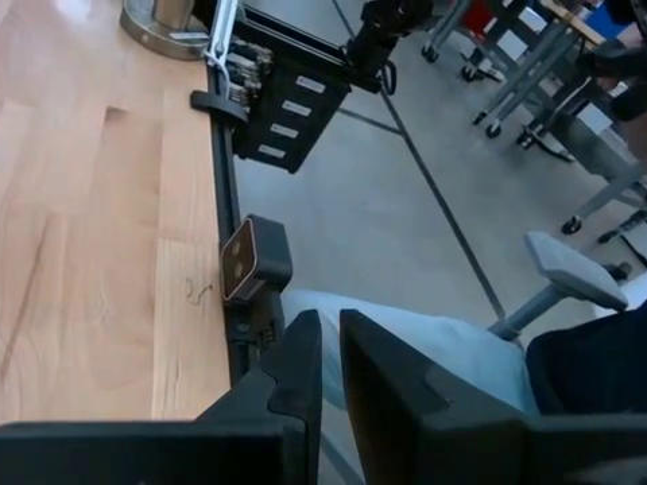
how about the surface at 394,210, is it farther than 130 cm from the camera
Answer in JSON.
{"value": true}
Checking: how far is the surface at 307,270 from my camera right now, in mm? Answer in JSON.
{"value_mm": 1673}
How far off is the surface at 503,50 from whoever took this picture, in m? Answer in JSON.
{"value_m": 4.638}
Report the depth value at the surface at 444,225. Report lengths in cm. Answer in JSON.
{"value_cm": 248.0}
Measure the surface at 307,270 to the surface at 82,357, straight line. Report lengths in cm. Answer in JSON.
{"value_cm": 146.5}
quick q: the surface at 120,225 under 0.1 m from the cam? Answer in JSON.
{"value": false}
